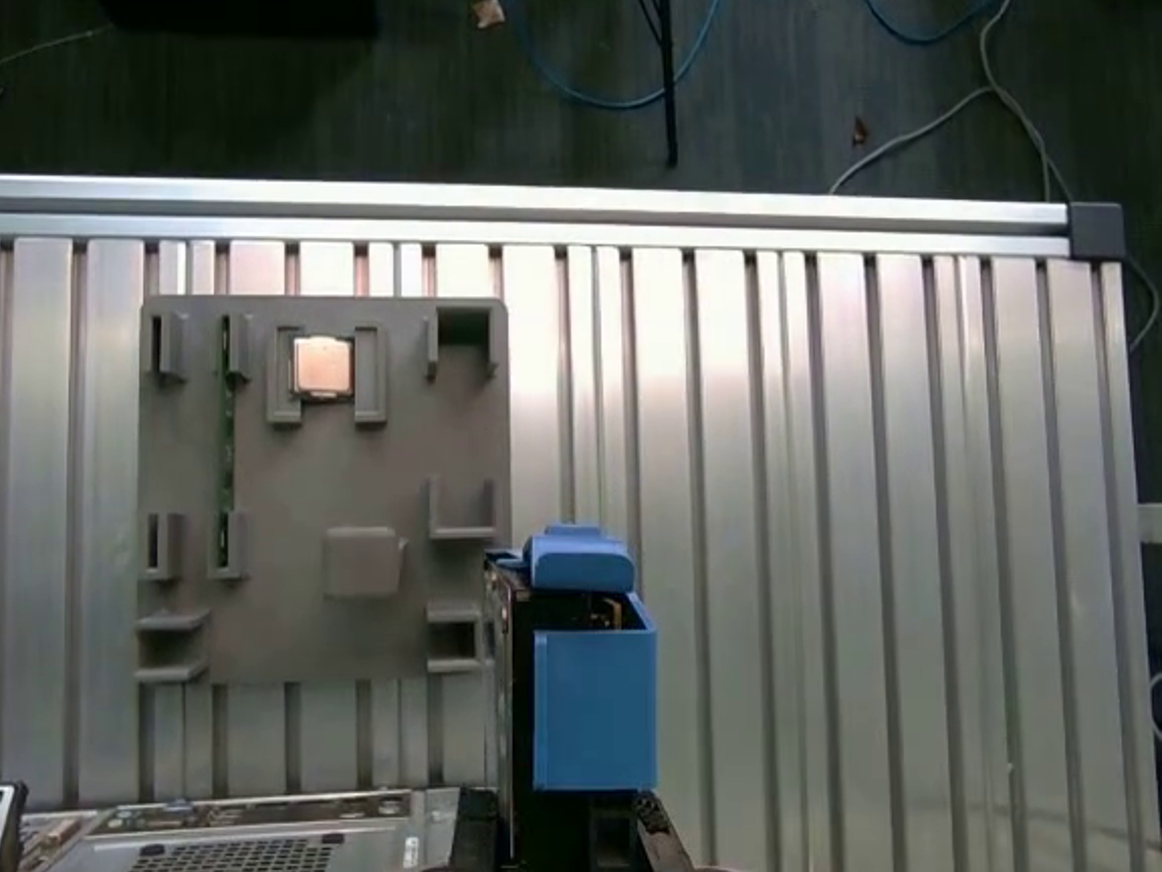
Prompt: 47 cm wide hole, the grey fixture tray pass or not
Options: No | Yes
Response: Yes

